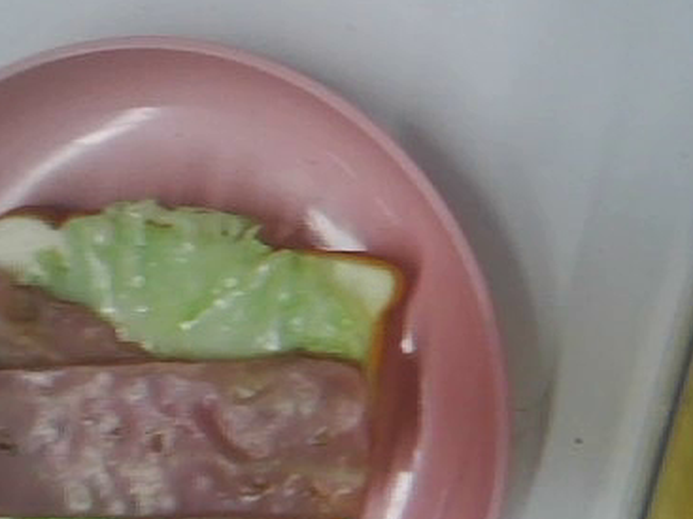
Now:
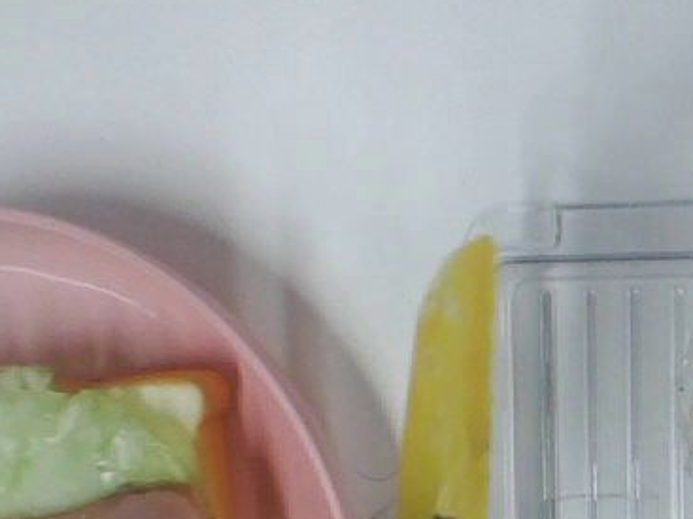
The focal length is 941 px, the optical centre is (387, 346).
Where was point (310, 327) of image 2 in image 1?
[494, 250]
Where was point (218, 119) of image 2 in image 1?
[461, 32]
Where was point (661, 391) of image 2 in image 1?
out of view
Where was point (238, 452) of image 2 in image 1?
[399, 348]
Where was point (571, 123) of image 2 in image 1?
out of view
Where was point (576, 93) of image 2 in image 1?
out of view
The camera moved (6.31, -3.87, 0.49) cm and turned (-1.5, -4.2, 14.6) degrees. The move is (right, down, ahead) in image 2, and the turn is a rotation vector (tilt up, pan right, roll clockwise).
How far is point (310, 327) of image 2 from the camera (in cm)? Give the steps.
In image 1: (494, 250)
Lens distortion: small
Corrected for the turn = (494, 250) rotated by (1.5, 4.2, -14.6) degrees = (533, 191)
Shift in x = 533 - 310 = 223 px
Pixels from centre = 533 - 387 = 146 px
Depth = (focal length * move right - pixels from centre * move ahead) / shift = (941 * 6.31 - 146 * 0.49) / 223 = (5937.71 - 71.54) / 223 = 5866.17 / 223 = 26.3 cm
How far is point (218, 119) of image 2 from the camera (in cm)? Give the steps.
In image 1: (461, 32)
Lens distortion: small
Corrected for the turn = (461, 32) rotated by (1.5, 4.2, -14.6) degrees = (445, -15)
Shift in x = 445 - 218 = 227 px
Pixels from centre = 445 - 387 = 58 px
Depth = (focal length * move right - pixels from centre * move ahead) / shift = (941 * 6.31 - 58 * 0.49) / 227 = (5937.71 - 28.42) / 227 = 5909.29 / 227 = 26.0 cm
